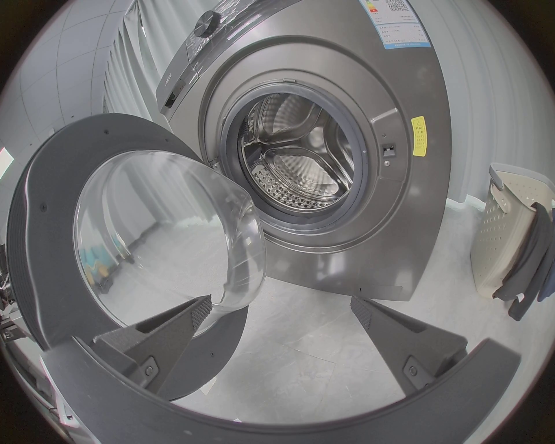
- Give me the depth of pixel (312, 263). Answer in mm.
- around 411 mm
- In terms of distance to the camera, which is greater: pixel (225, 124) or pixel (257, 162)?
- pixel (257, 162)
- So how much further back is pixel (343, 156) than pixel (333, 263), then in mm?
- around 84 mm
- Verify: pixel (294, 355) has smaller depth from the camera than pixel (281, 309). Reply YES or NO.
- YES
